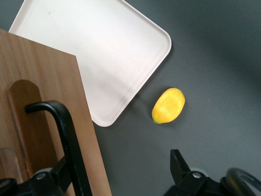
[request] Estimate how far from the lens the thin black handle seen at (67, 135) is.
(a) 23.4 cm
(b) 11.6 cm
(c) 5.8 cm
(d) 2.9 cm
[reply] b
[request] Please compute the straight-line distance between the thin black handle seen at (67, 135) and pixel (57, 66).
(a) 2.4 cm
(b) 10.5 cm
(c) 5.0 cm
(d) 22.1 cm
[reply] b
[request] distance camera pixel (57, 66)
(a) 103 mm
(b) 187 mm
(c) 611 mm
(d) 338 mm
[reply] b
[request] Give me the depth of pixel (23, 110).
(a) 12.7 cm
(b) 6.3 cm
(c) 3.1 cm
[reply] a
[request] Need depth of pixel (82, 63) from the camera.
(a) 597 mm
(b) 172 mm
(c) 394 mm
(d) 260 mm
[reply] c
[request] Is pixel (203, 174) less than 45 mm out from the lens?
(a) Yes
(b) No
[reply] b
